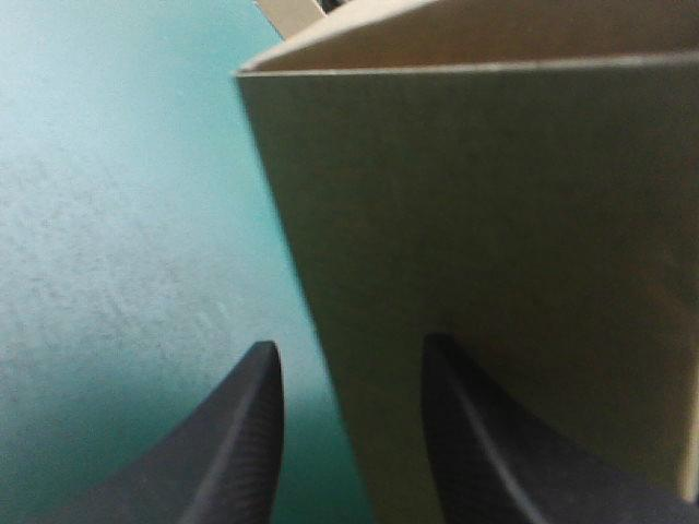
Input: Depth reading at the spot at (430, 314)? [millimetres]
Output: about 120 millimetres
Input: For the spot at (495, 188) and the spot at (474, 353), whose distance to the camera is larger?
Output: the spot at (474, 353)
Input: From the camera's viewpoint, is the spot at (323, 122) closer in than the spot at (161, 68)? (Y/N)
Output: Y
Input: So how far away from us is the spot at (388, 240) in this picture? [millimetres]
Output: about 118 millimetres
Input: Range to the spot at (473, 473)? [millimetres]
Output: about 80 millimetres
